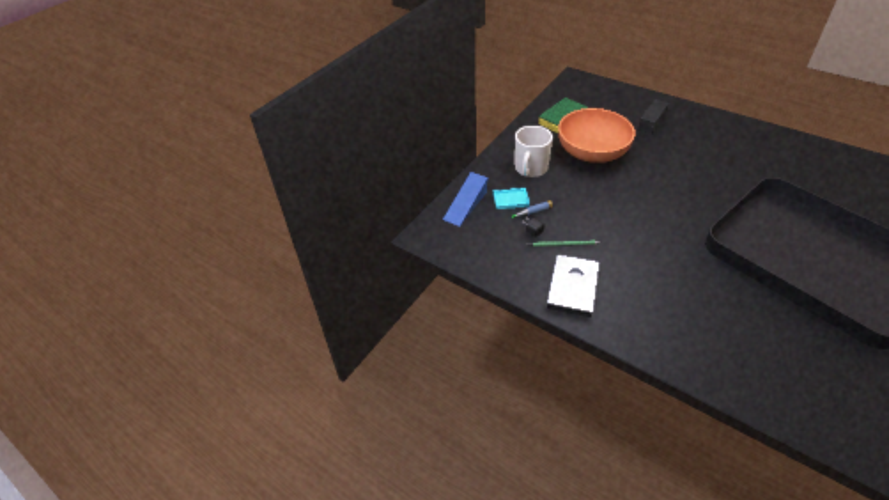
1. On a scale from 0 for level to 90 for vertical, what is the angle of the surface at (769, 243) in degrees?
0
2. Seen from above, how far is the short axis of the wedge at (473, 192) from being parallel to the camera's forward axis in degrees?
59
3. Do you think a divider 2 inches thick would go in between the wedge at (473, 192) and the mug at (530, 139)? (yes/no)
Yes
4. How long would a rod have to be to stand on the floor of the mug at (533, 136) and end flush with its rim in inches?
3
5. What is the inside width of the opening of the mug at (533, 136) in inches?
3
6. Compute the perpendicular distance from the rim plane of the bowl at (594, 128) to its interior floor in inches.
2
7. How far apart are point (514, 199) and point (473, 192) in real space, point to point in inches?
4
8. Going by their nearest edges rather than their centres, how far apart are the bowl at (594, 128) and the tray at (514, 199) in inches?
5
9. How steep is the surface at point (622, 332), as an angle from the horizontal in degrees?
0
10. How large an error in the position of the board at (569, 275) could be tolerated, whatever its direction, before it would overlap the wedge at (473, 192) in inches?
8
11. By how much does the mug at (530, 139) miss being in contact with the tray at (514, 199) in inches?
1
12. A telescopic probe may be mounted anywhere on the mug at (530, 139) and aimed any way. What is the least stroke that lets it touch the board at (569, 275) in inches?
9
